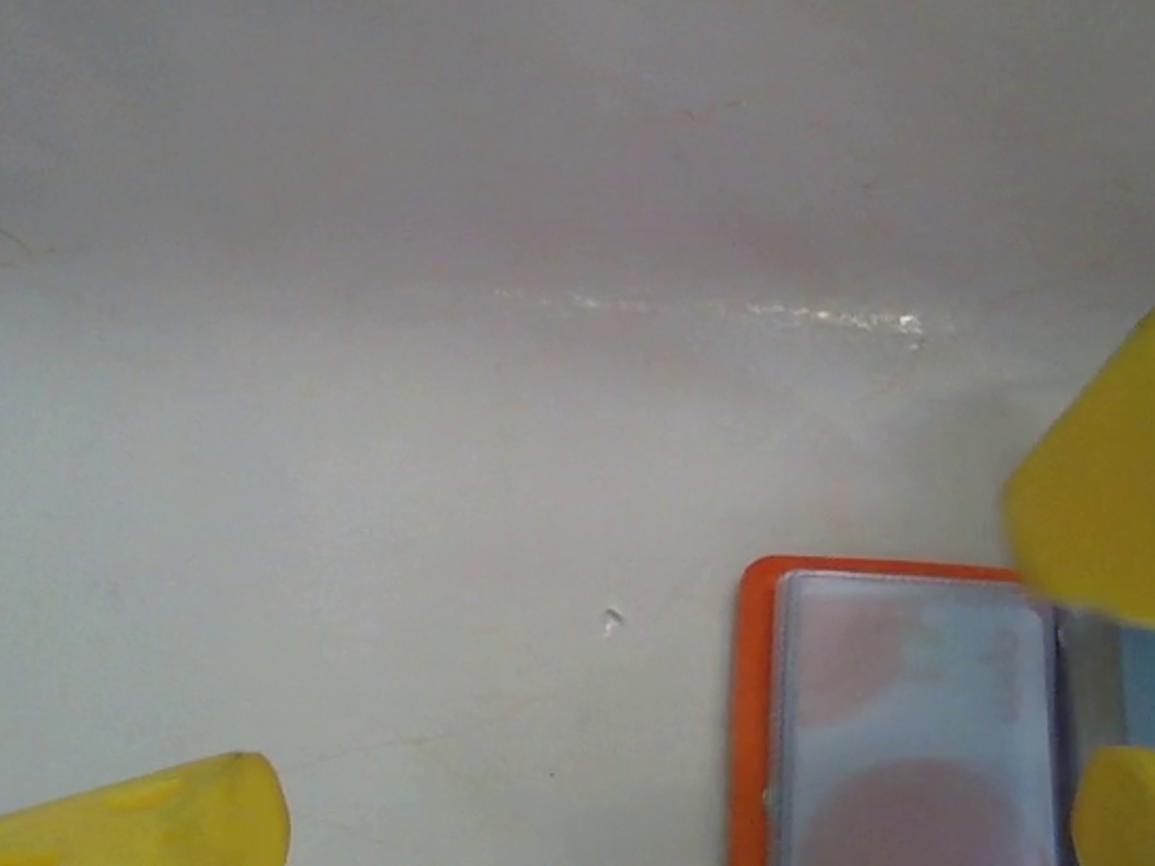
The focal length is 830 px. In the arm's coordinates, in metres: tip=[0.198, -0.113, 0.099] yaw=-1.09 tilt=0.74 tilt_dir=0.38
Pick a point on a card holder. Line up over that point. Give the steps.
Card holder: pixel (896, 793)
Going straight down, the gripper lands at: (643, 763)
Offset right in the image ≈ 0.055 m
Offset up in the image ≈ -0.007 m
Image right, in the arm's axes = (cos(yaw), sin(yaw)) = (cos(-1.09), sin(-1.09)) = (0.462, -0.887)
Image up, in the arm's axes = (-sin(yaw), cos(yaw)) = (0.887, 0.462)
Move = offset right × image right + offset up × image up = 0.055 × (0.462, -0.887) + (-0.007) × (0.887, 0.462) = (0.019, -0.052) m
Goal = tip + move = (0.198, -0.113) + (0.019, -0.052) = (0.217, -0.165) m
Distance to move = √(0.019² + (-0.052)²) = 0.055 m
Already lined up (within 0.02 m)? 0.055 ≥ 0.02, so no
